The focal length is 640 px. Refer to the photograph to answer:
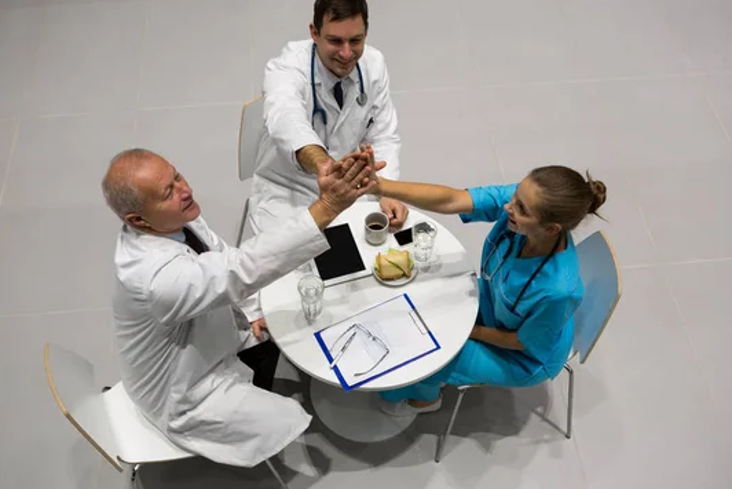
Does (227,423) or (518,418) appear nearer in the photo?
(227,423)

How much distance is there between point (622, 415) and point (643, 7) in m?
2.90

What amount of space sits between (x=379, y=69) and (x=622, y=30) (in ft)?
7.81

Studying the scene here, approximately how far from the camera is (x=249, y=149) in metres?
2.76

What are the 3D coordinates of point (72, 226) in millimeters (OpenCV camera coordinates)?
(-1504, -92, 3263)

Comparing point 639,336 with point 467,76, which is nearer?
point 639,336

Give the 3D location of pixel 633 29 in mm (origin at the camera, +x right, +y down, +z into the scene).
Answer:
(1735, -1393, 4197)

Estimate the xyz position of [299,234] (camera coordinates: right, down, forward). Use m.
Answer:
(-0.19, -0.03, 1.87)

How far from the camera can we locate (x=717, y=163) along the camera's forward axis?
11.7 feet

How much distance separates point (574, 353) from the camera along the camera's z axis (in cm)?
232

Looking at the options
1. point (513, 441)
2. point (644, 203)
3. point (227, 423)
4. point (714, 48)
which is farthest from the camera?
point (714, 48)

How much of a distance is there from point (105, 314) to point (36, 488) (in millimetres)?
779

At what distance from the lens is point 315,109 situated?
8.25ft

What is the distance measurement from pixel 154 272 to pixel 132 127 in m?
2.11

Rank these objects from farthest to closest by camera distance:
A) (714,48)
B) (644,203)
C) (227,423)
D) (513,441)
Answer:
1. (714,48)
2. (644,203)
3. (513,441)
4. (227,423)

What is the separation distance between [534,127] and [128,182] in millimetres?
2555

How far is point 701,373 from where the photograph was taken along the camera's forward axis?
9.29ft

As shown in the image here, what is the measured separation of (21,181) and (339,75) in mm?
2026

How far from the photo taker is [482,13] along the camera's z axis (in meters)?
4.29

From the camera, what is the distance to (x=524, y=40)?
13.5 ft

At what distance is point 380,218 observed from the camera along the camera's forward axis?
2323mm

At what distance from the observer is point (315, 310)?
6.81 feet

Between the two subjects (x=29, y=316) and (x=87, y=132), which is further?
(x=87, y=132)
